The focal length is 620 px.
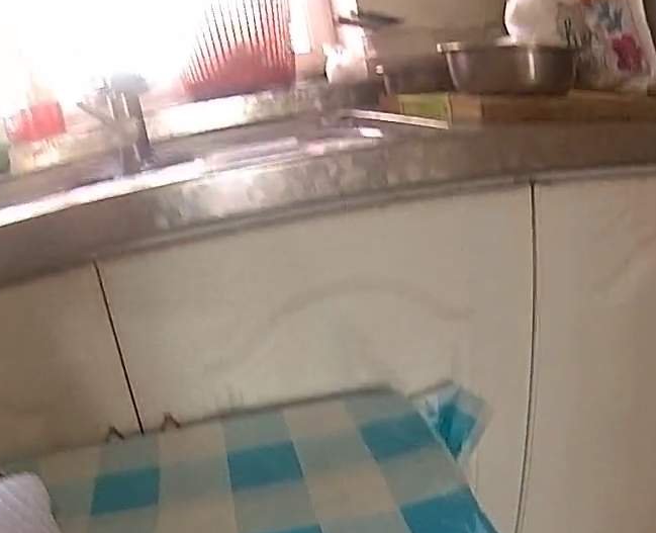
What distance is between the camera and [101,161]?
2.923ft

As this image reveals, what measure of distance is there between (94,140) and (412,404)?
0.689m

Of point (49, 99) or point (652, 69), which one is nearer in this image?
point (652, 69)

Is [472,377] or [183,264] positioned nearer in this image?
[183,264]

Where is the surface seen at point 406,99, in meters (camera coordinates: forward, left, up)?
(0.783, -0.105, 0.217)

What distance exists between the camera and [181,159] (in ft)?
2.783

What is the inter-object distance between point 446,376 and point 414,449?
6.00 inches

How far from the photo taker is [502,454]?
2.156 ft

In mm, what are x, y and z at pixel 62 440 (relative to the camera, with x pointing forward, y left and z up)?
(516, 242, -155)

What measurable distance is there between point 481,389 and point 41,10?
36.49 inches

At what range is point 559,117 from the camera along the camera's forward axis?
0.615 m

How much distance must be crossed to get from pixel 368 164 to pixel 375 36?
1.548 feet

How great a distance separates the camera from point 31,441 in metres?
0.507

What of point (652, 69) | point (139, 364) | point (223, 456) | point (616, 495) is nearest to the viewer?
point (223, 456)

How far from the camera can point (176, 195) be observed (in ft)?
1.538

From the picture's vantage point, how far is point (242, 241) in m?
0.517

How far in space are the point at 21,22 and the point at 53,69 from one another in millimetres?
106

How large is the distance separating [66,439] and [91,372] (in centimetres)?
7.3

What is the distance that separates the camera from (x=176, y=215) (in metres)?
0.474

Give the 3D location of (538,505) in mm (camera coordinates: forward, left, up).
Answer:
(701, -270, -278)

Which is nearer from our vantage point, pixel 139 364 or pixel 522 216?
pixel 139 364

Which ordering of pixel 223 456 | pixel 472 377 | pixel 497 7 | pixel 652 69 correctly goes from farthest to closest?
pixel 497 7, pixel 652 69, pixel 472 377, pixel 223 456

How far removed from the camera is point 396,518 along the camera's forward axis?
389 mm
